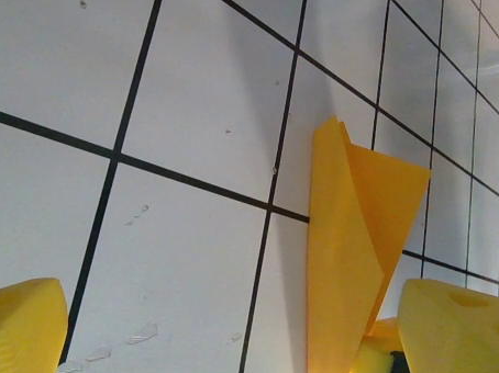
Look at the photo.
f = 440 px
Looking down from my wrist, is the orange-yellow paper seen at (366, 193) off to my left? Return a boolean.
false

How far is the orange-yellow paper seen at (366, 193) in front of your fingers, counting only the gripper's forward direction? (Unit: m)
0.150 meters

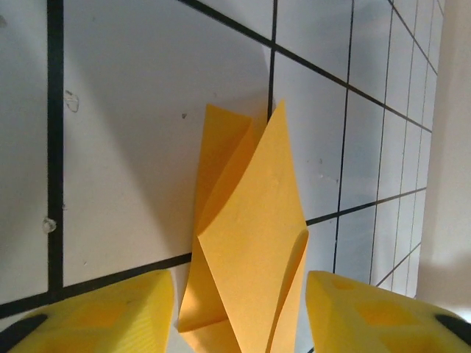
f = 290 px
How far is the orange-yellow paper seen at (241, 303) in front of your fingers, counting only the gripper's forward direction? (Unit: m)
0.029 meters

